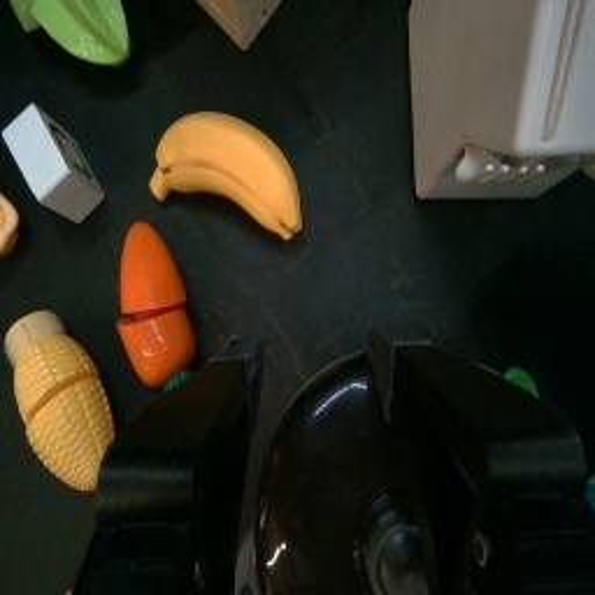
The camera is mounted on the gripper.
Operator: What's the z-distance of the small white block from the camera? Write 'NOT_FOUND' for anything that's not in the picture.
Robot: ~19.6 cm
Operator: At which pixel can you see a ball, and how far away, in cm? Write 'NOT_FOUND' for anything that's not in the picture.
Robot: NOT_FOUND
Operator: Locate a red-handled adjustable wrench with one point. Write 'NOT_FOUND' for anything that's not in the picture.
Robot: NOT_FOUND
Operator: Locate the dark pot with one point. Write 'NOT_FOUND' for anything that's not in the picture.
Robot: <373, 477>
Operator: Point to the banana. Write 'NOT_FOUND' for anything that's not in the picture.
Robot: <228, 170>
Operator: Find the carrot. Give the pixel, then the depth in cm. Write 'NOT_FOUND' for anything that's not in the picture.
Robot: <152, 303>, 19.6 cm
